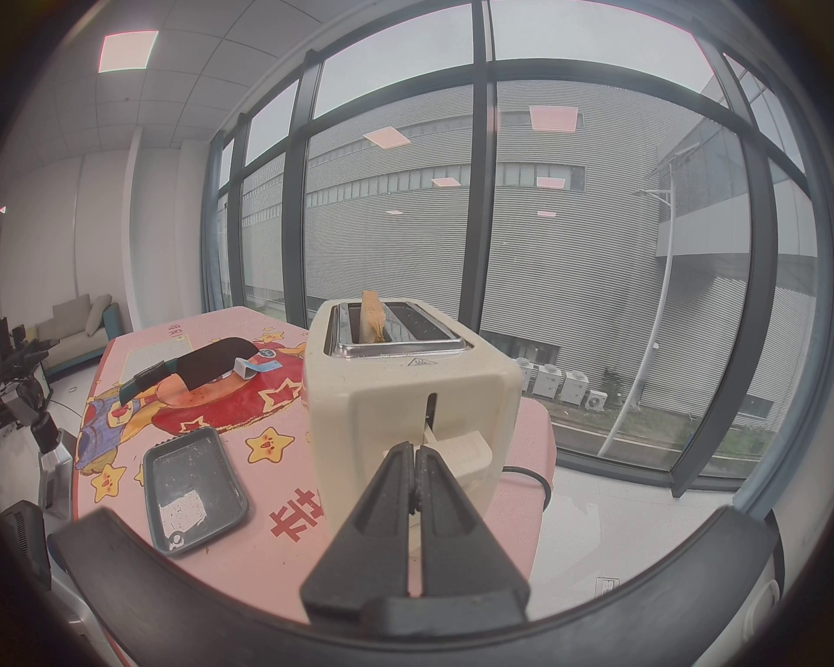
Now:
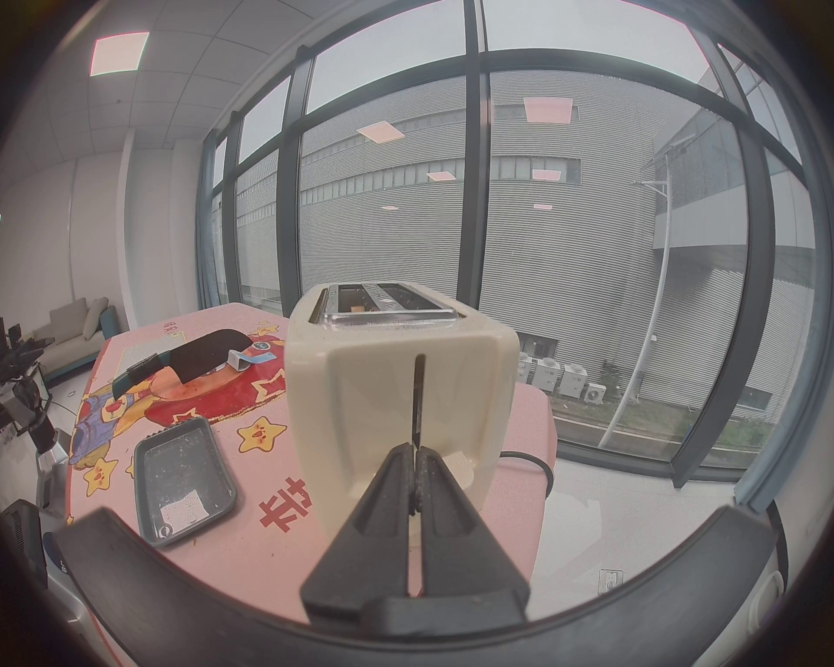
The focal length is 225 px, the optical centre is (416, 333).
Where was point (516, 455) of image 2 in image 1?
[517, 470]
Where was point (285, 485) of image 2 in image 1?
[294, 496]
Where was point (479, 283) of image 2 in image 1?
[483, 289]
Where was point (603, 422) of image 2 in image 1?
[603, 429]
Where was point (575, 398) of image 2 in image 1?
[576, 405]
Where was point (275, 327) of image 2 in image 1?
[280, 334]
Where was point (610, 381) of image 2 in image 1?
[611, 388]
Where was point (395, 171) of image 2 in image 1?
[400, 175]
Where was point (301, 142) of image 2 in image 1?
[308, 145]
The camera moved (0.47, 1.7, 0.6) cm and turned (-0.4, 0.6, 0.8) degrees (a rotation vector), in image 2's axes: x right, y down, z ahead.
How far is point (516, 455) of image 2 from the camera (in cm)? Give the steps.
Same point in image 1: (517, 470)
Lens distortion: too large to triangulate
Estimated depth ~ 20.5 cm
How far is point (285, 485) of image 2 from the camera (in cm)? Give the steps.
Same point in image 1: (294, 496)
Lens distortion: too large to triangulate
Estimated depth ~ 16.7 cm
